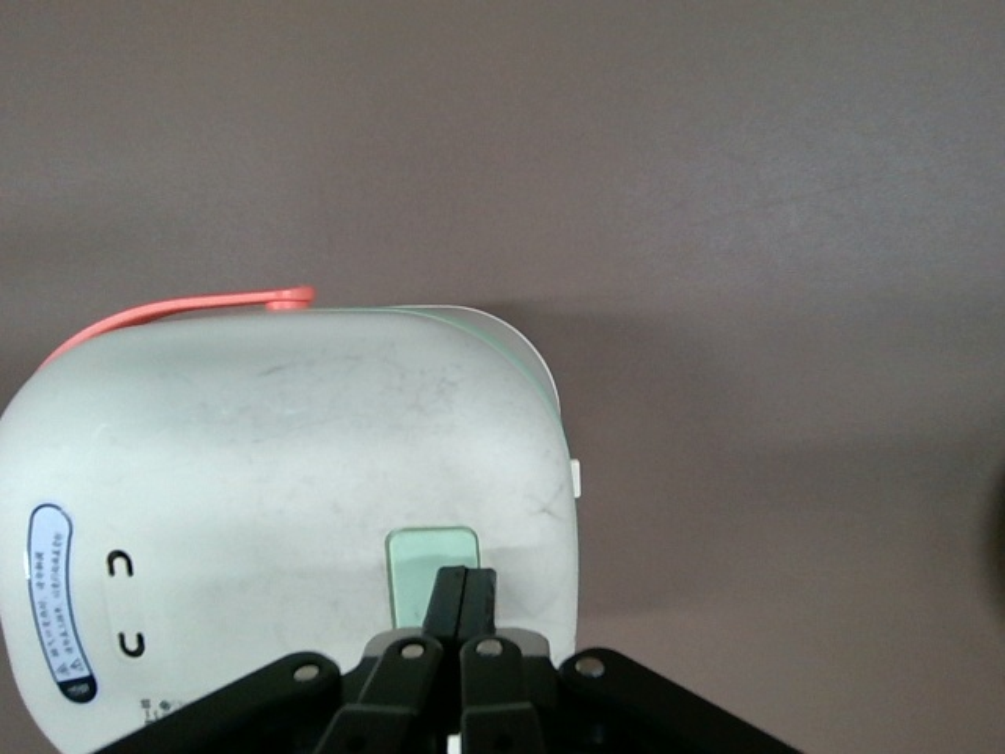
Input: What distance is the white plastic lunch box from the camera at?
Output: About 6.5 inches.
